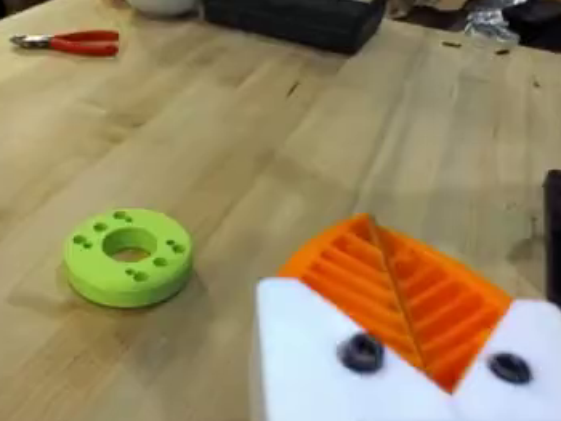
Prompt: How far should the jaws open to grab the round green disc?
A. 8 cm B. 6 cm
Response: A.

Prompt: Give me the depth of the round green disc.
A. 59 cm B. 42 cm
Response: B.

